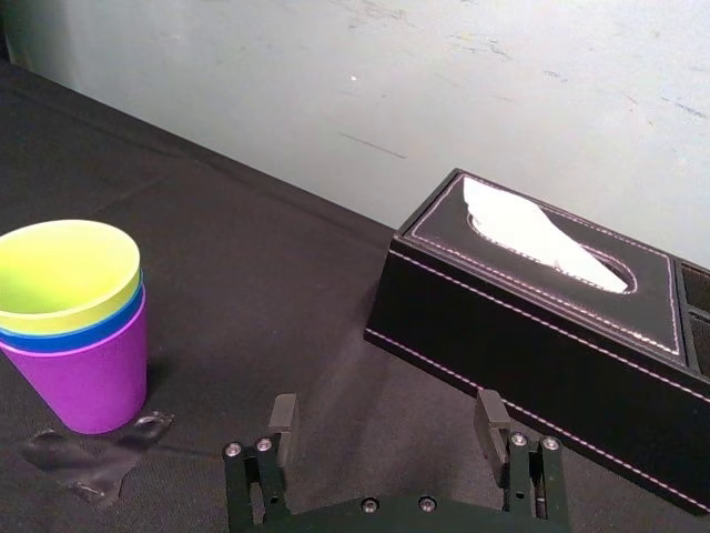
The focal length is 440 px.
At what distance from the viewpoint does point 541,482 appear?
14.1 cm

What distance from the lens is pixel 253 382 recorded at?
0.281 meters

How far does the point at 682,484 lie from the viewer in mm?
258

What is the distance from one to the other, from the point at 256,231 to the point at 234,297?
0.087 meters

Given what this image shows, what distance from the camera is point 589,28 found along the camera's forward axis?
48.7 cm

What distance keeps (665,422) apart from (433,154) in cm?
48.8

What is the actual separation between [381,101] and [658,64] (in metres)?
0.343

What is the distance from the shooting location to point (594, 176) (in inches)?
22.10

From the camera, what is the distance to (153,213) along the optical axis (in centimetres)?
39.3

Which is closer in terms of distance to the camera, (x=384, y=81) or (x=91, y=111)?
(x=91, y=111)

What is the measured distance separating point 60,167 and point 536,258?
438 millimetres

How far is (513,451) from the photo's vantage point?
14.9 centimetres

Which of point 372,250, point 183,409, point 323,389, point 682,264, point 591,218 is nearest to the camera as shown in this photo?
point 183,409

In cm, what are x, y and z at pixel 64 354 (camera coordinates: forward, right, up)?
(18.0, -12.3, -3.4)

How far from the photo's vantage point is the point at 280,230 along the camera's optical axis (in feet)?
1.338

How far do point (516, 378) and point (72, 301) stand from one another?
258mm

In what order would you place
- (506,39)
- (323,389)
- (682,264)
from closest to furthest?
(323,389) < (682,264) < (506,39)

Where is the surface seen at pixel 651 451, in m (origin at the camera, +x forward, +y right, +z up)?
(0.256, 0.173, -0.105)

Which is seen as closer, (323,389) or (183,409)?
(183,409)

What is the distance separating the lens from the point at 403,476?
0.830 feet

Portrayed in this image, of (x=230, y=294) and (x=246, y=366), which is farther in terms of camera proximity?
(x=230, y=294)

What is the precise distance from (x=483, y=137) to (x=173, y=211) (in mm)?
419

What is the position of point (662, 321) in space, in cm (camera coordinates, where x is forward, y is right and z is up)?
(25.1, 17.6, -2.8)
